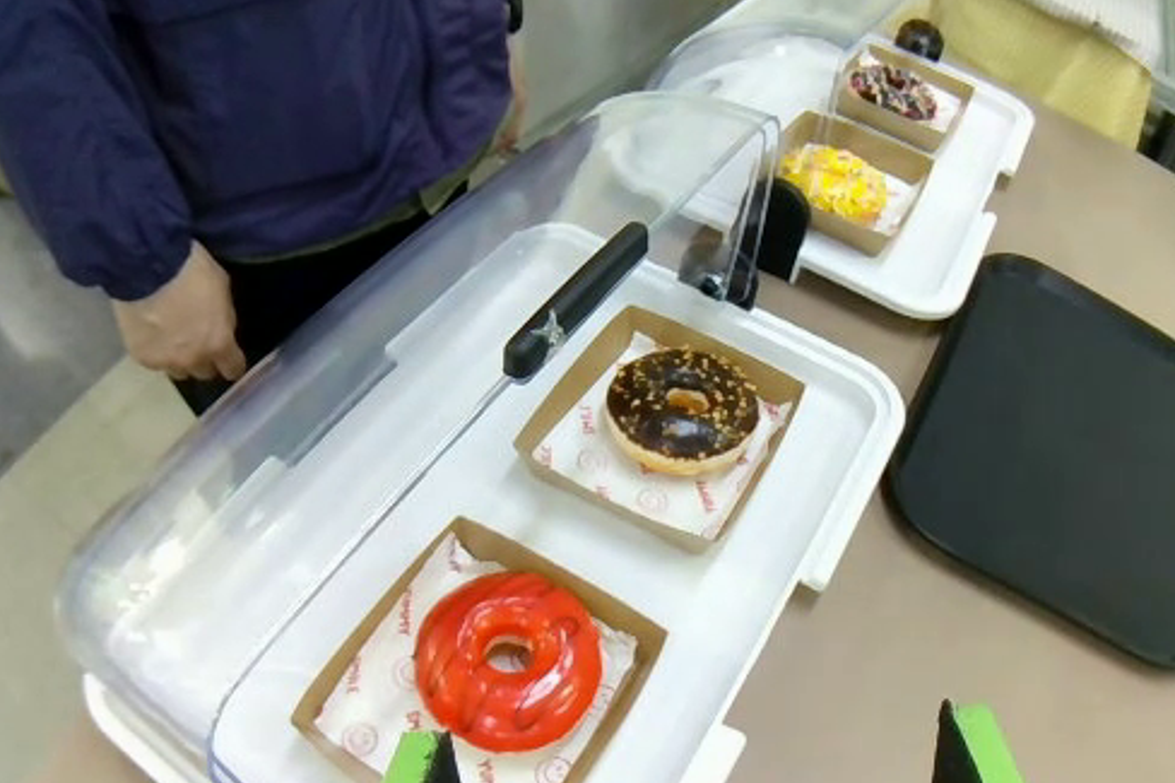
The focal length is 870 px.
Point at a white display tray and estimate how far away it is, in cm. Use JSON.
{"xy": [923, 275], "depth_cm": 66.2}
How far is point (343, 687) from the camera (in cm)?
41.1
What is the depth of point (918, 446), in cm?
56.4
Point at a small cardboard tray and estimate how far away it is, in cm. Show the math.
Pixel: (778, 389)
Edge pixels: (561, 376), (763, 473)
Size in the image = √((763 - 561)² + (473 - 376)²) = 224 px
Actual size ≈ 13.6 cm
Depth = focal length × actual size / size in the image = 870 × 13.6 / 224 = 52.8 cm
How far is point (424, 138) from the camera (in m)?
0.62
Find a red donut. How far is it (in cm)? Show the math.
Pixel: (499, 709)
Edge pixels: (417, 662), (600, 662)
Size in the image = 600 - 417 = 183 px
Actual size ≈ 8.7 cm
Depth = focal length × actual size / size in the image = 870 × 8.7 / 183 = 41.4 cm
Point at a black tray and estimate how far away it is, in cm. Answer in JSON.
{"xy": [1060, 463], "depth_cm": 57.2}
